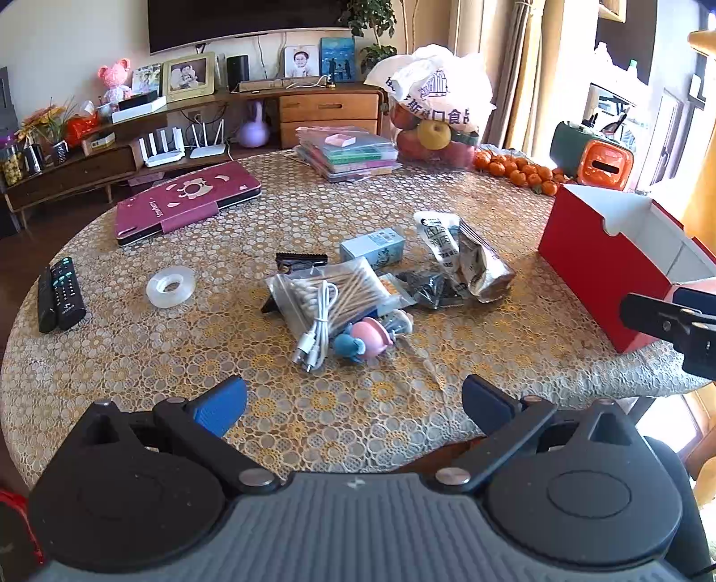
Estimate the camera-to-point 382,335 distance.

Around 278 millimetres

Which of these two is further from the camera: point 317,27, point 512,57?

Point 317,27

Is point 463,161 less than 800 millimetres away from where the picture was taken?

Yes

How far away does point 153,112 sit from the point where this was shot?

Around 1327 millimetres

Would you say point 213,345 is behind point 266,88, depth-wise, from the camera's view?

No

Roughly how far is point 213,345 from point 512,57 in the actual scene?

Around 1767 millimetres

